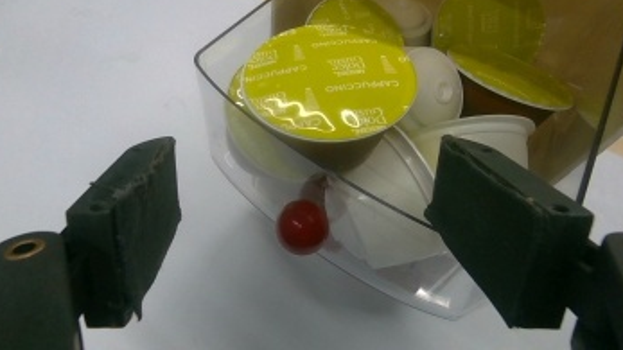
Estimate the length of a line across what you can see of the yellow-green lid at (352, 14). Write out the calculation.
True size: about 3.9 cm
Opposite edges: (316, 6), (395, 24)
Size in pixels = sqrt((395 - 316)^2 + (24 - 6)^2) = 81 px
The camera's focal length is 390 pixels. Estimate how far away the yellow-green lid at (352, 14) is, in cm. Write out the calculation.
Depth = focal length * true size / size in pixels = 390 * 3.9 / 81 = 18.8 cm
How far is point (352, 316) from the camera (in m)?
0.233
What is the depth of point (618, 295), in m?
0.055
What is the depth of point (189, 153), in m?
0.303
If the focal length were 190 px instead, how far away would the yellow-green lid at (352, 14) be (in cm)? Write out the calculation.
Depth = focal length * true size / size in pixels = 190 * 3.9 / 81 = 9.1 cm
